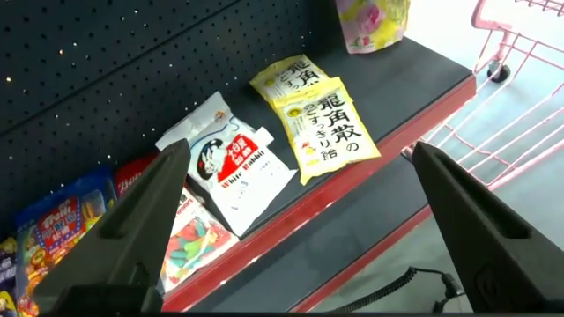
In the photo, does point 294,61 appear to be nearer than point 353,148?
No

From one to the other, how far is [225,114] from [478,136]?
0.93m

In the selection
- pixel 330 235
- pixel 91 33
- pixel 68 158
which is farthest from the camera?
pixel 330 235

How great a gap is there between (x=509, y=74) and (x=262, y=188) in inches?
45.20

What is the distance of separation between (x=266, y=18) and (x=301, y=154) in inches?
11.13

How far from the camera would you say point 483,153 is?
0.98m

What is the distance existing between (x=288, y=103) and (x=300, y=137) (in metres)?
0.09

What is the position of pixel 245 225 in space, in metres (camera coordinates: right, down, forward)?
(-0.057, 0.095, 0.448)

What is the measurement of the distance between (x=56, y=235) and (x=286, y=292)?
534 mm

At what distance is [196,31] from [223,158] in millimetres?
227

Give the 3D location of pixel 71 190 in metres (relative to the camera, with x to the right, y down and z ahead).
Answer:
(-0.374, 0.046, 0.512)

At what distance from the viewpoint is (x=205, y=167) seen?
47.1 centimetres

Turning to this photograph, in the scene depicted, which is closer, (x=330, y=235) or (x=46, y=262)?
(x=46, y=262)

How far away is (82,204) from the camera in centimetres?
49.3

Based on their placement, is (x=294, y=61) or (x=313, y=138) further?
(x=294, y=61)

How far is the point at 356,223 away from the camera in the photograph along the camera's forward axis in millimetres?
830

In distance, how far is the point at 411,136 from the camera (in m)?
0.51

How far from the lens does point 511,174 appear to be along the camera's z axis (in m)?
0.85

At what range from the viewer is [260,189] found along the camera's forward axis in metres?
0.46

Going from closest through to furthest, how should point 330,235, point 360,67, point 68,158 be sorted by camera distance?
point 68,158
point 360,67
point 330,235

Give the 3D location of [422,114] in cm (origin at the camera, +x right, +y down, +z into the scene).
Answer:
(24.5, -8.9, 50.6)

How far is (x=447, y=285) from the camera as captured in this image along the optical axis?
649 mm

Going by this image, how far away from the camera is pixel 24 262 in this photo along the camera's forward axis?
0.46 meters
